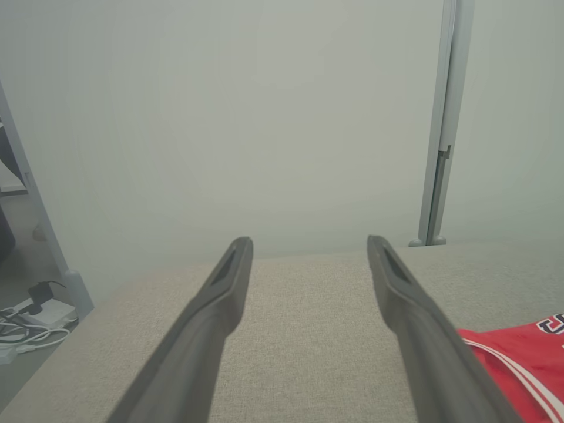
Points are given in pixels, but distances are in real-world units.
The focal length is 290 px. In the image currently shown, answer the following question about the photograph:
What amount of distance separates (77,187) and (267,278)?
1.855ft

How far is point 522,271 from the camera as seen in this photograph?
38.8 cm

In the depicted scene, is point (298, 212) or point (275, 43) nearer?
point (275, 43)

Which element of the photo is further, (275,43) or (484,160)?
(484,160)

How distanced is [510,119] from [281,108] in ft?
1.954

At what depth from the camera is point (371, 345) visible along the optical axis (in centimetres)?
29.2

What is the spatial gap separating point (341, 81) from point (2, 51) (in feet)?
2.356

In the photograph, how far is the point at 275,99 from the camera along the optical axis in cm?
67.5

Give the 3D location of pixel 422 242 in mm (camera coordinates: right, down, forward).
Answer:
(417, 91, 809)

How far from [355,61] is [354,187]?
29.8 cm

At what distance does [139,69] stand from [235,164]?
27.9 centimetres

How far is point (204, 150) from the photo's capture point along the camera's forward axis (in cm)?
70.9

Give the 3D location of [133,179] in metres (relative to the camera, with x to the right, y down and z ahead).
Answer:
(-0.353, -0.078, 0.728)

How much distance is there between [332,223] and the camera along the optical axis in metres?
0.778

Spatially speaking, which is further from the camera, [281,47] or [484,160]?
[484,160]

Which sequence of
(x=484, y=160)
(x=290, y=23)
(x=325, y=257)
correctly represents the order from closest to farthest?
(x=325, y=257) → (x=290, y=23) → (x=484, y=160)

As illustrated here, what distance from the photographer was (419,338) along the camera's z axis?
0.209 ft

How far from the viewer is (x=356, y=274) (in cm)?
42.8

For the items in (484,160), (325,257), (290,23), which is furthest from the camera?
(484,160)

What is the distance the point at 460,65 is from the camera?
0.654 m

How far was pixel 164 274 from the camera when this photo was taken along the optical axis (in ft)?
1.673

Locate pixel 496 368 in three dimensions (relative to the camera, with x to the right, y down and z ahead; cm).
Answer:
(18.3, 13.5, 21.7)

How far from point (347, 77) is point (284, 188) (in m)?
0.302
